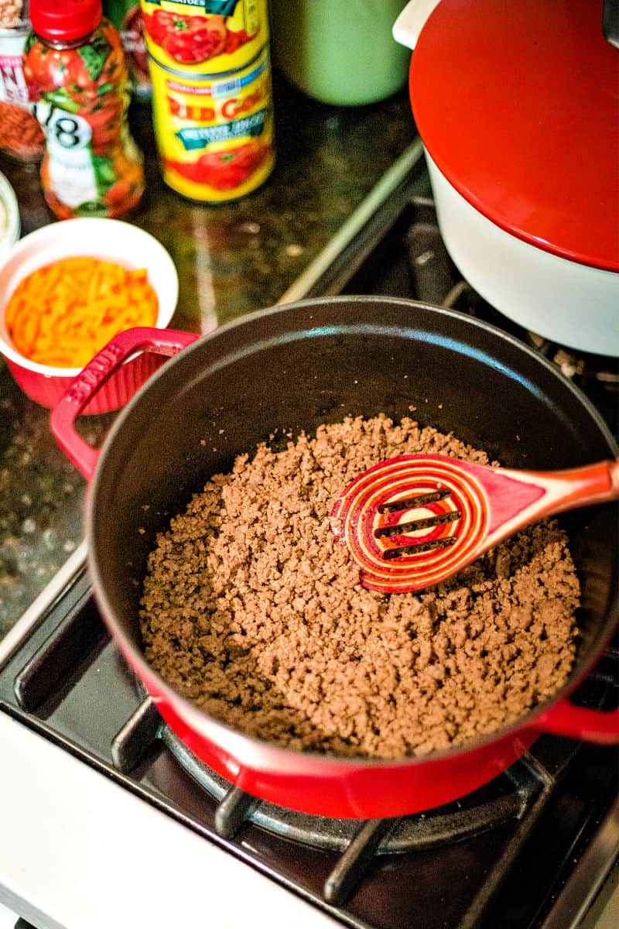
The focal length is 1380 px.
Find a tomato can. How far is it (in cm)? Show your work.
Location: (214, 129)
Edge pixels: (214, 201), (217, 75)
Apparent size = √((217 - 214)² + (201 - 75)²) = 126 px
True size ≈ 9.1 cm
Depth = focal length × true size / apparent size = 1380 × 9.1 / 126 = 99.7 cm
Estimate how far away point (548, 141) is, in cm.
83.5
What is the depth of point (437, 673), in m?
0.794
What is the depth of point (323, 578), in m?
0.844
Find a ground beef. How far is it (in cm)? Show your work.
Location: (334, 632)
Edge pixels: (148, 568), (572, 658)
Apparent size = √((572 - 148)² + (658 - 568)²) = 433 px
True size ≈ 25.7 cm
Depth = focal length × true size / apparent size = 1380 × 25.7 / 433 = 81.9 cm
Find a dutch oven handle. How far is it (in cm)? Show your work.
Location: (98, 378)
Edge pixels: (59, 445), (152, 330)
Apparent size = √((152 - 59)² + (445 - 330)²) = 148 px
True size ≈ 8.5 cm
Depth = focal length × true size / apparent size = 1380 × 8.5 / 148 = 79.3 cm
